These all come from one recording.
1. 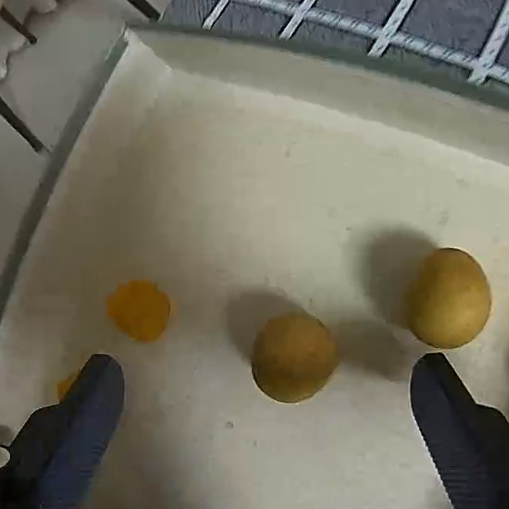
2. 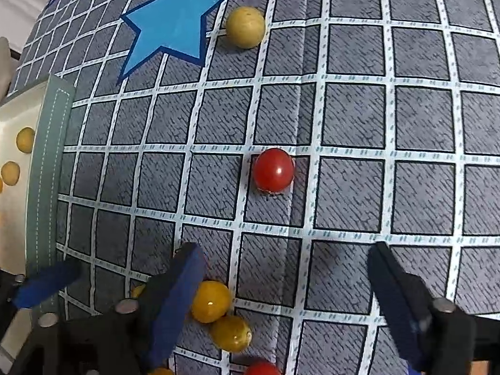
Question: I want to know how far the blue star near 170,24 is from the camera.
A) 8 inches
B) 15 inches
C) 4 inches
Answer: A

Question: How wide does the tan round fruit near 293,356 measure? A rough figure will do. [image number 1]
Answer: 1 inch

